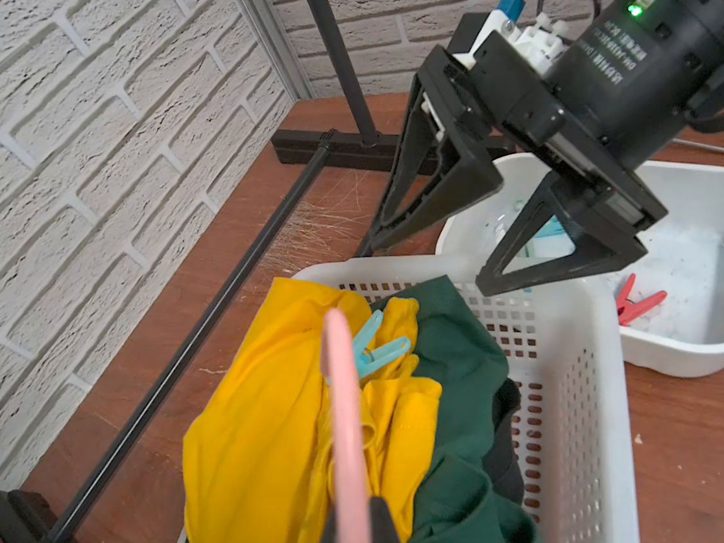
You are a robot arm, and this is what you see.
How far does the camera sit from the basket at pixel <578, 401>?
Around 301 millimetres.
How far away does the yellow shirt at pixel <260, 434> sit from the point where this was shot?
Around 289 millimetres.
What's the z-distance of the teal peg at pixel <369, 360> from the camera?
Around 305 millimetres.
What's the range from the camera to the spot at pixel <483, 60>?
Around 198 millimetres.
Compute the depth of the spot at pixel <274, 388> in camera coordinates.
Around 305 millimetres.
What is the distance between the camera and the spot at pixel <705, 32>?
Around 162 millimetres.
From the camera, how far is the spot at pixel <702, 516>?
Around 293 millimetres.
